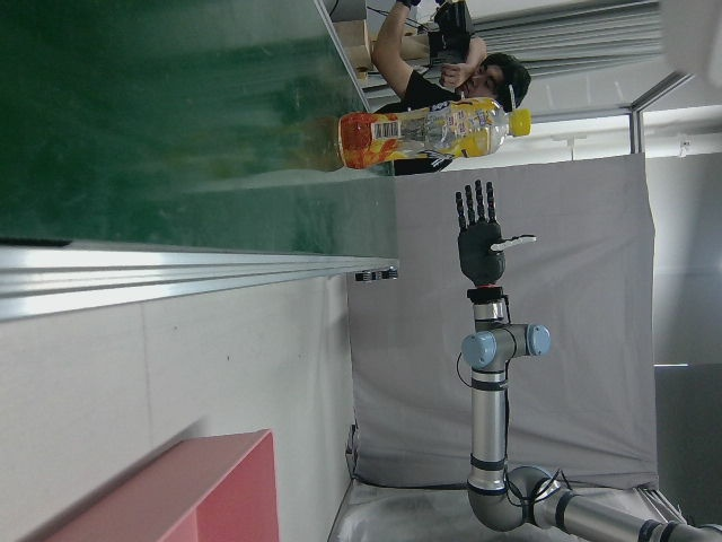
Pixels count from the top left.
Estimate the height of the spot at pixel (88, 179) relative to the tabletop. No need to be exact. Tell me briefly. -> Relative to the tabletop, the height of the spot at pixel (88, 179) is 0.00 metres.
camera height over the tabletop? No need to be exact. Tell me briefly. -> The camera is 0.11 metres above the tabletop.
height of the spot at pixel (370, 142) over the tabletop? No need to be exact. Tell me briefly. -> Relative to the tabletop, the height of the spot at pixel (370, 142) is 0.03 metres.
